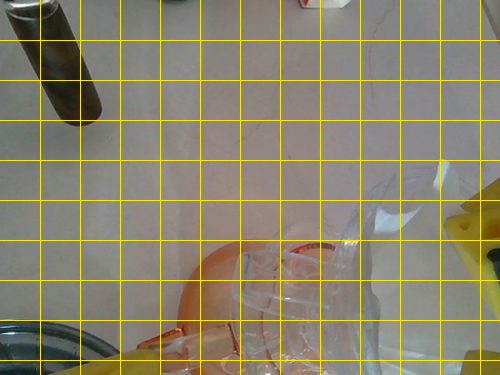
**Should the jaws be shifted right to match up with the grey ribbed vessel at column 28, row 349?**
No.

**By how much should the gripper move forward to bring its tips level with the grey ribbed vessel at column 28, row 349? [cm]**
3.9 centimetres.

